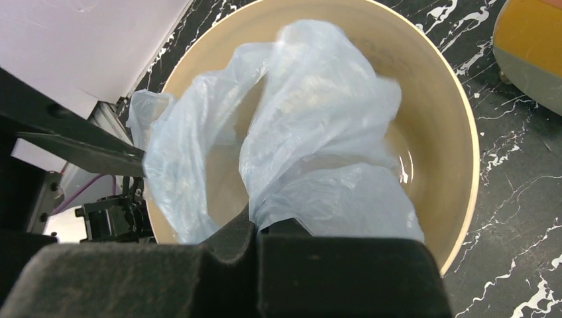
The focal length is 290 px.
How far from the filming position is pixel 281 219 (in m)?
0.101

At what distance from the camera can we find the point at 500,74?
33.9cm

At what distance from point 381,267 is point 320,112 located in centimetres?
10.9

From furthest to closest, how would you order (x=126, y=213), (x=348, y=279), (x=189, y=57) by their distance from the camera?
(x=126, y=213)
(x=189, y=57)
(x=348, y=279)

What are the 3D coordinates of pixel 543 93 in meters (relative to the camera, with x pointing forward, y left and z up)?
(0.283, -0.261, 0.069)

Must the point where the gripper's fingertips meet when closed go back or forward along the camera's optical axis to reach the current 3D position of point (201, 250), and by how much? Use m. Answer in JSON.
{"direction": "back", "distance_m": 0.113}

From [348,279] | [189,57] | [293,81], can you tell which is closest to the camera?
[348,279]

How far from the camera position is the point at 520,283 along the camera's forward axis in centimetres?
32.3

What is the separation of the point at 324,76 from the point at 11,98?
0.148 m

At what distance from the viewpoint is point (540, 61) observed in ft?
0.805

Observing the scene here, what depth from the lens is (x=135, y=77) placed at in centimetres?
63.8

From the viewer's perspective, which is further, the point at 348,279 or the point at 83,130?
the point at 83,130

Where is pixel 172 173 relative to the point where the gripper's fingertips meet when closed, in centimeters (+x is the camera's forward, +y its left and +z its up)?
(0.6, 5.1, 1.1)

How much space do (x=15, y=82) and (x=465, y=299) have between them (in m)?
0.455

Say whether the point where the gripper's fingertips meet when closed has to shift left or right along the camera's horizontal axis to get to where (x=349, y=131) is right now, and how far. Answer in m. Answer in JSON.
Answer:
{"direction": "right", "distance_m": 0.040}

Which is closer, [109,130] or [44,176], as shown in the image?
[44,176]

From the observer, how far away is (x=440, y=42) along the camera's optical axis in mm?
375

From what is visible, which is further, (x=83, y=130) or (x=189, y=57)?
(x=189, y=57)

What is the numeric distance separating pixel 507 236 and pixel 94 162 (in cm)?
41.7

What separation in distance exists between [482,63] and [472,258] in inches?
9.41

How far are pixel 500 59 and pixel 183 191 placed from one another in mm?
321

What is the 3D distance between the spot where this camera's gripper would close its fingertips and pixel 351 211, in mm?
47

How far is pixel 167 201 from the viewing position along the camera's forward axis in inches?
6.08

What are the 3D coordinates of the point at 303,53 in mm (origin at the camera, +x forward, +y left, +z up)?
(146, -11, 55)

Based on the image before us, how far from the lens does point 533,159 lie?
1.069 feet

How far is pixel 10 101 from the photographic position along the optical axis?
133 millimetres

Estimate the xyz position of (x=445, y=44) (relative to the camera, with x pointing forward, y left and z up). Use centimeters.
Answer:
(37.2, -21.5, 15.3)
